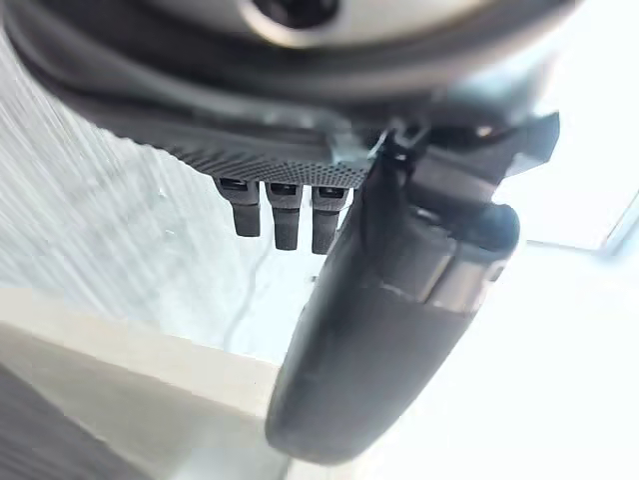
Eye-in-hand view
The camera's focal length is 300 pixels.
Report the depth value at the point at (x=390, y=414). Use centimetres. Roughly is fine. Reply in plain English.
In this image, the depth of the point at (x=390, y=414) is roughly 8 cm.
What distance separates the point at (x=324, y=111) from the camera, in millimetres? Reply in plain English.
The estimated depth of the point at (x=324, y=111) from the camera is 49 mm.
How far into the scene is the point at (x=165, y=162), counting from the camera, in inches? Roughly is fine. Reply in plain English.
Looking through the camera, the point at (x=165, y=162) is about 36 in away.
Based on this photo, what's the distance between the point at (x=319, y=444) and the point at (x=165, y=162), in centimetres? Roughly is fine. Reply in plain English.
The real-world distance between the point at (x=319, y=444) and the point at (x=165, y=162) is approximately 101 cm.
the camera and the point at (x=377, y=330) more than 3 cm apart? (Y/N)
Y
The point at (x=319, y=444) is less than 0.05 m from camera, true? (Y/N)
N
